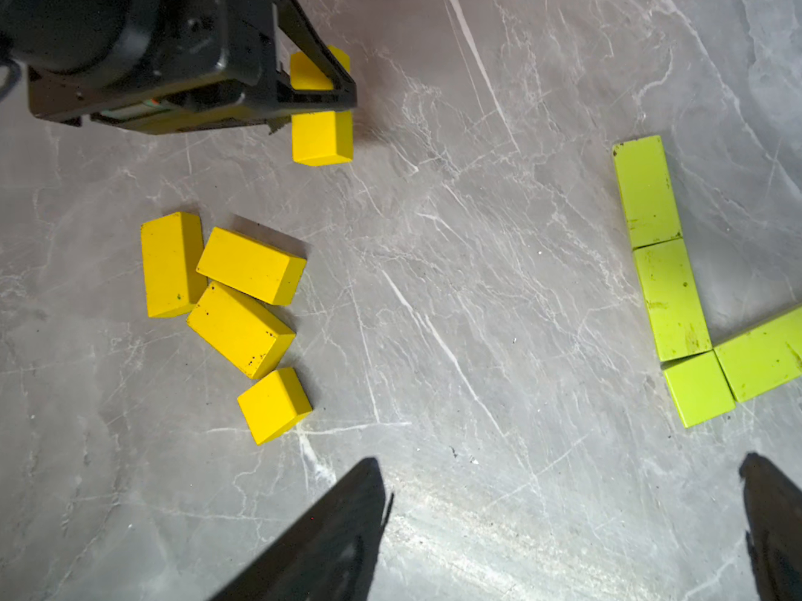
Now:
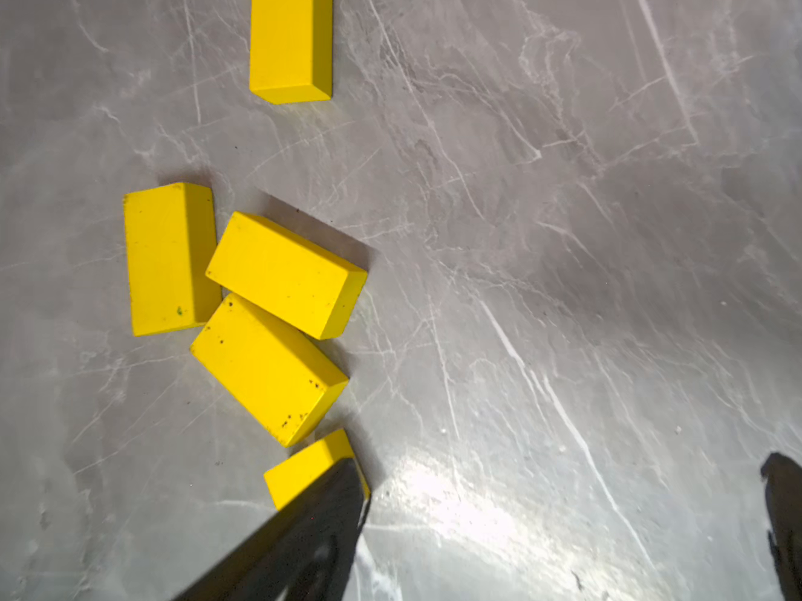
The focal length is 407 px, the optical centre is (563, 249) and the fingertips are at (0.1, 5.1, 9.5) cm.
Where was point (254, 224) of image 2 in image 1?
[228, 234]
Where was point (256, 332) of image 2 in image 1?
[230, 304]
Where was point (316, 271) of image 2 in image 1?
[268, 259]
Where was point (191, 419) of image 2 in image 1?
[188, 375]
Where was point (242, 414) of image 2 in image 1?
[224, 365]
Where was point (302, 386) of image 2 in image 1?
[261, 335]
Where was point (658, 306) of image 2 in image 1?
[498, 259]
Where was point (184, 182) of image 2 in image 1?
[181, 211]
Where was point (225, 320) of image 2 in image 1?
[210, 299]
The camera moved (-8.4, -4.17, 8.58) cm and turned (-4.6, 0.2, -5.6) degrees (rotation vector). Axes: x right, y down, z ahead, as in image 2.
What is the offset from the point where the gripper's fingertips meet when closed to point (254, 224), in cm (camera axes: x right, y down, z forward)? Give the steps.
In image 1: (228, 234)
Lens distortion: small
Without the rotation = (228, 234) rotated by (4.6, -0.2, 5.6) degrees = (227, 168)
Parallax in y = 168 - 224 = -56 px
Pixels from centre = 168 - 249 = -81 px
Depth = (focal length * move down - pixels from centre * move ahead) / parallax = (407 * (-4.17) - (-81) * 8.58) / (-56) = (-1697.19 - (-694.98)) / (-56) = -1002.21 / (-56) = 17.9 cm
Right of the camera = (x - centre x) * depth / focal length = (254 - 563) * 17.9 / 407 = -13.6 cm
Down from the camera = (y - centre y) * depth / focal length = (224 - 249) * 17.9 / 407 = -1.1 cm
Offset = (right, down, depth) - fingertips = (-13.6, -1.1, 17.9) - (0.1, 5.1, 9.5) = (-13.7, -6.2, 8.4) cm
Between the fingers? no
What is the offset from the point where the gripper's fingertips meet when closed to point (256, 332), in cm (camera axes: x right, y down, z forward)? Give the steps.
In image 1: (230, 304)
Lens distortion: small
Without the rotation = (230, 304) rotated by (4.6, -0.2, 5.6) degrees = (227, 239)
Parallax in y = 239 - 332 = -93 px
Pixels from centre = 239 - 249 = -10 px
Depth = (focal length * move down - pixels from centre * move ahead) / parallax = (407 * (-4.17) - (-10) * 8.58) / (-93) = (-1697.19 - (-85.8)) / (-93) = -1611.39 / (-93) = 17.3 cm
Right of the camera: about -13.1 cm
Down from the camera: about 3.3 cm
Offset = (right, down, depth) - fingertips = (-13.1, 3.3, 17.3) - (0.1, 5.1, 9.5) = (-13.2, -1.8, 7.8) cm
Between the fingers? no
